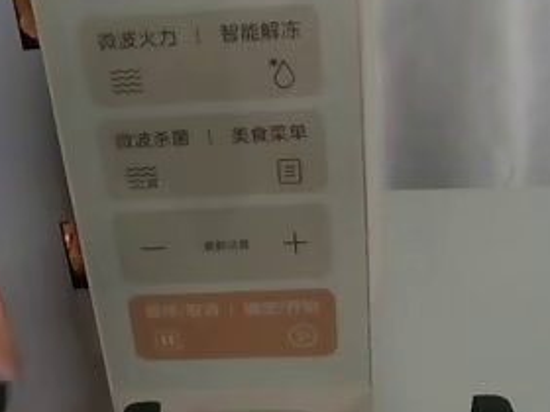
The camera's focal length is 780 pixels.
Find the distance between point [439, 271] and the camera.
0.405 m
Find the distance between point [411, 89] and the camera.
0.538 m
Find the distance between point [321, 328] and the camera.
0.223 m
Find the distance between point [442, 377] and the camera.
0.333 m
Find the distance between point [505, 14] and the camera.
0.510 m
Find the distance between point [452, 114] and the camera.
0.543 m
